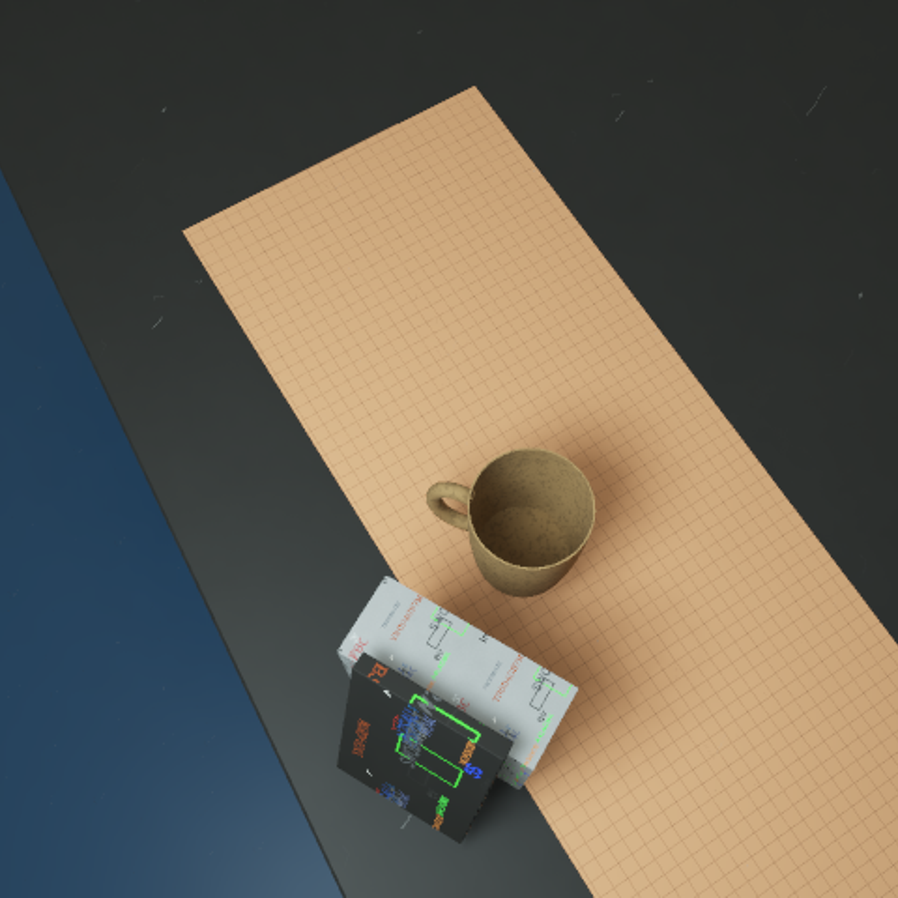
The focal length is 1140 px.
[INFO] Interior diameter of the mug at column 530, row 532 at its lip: 7.2 cm
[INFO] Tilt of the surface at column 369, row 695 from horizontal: 75°
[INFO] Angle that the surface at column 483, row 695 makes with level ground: 0°
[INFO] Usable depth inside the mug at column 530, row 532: 9.0 cm
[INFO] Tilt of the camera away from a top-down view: 21°
